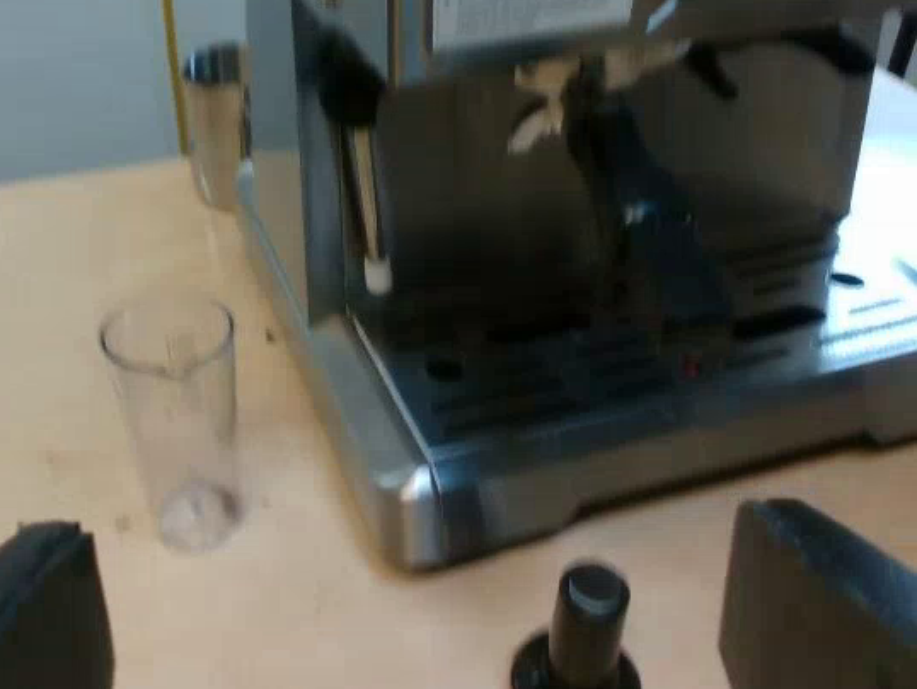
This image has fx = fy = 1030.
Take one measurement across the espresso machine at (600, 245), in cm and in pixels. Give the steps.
True size ≈ 34.6 cm
Opposite edges: (249, 245), (882, 245)
Size in the image = 882 − 249 = 633 px
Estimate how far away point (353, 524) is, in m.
0.472
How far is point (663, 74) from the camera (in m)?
0.489
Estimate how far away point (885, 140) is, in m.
0.762
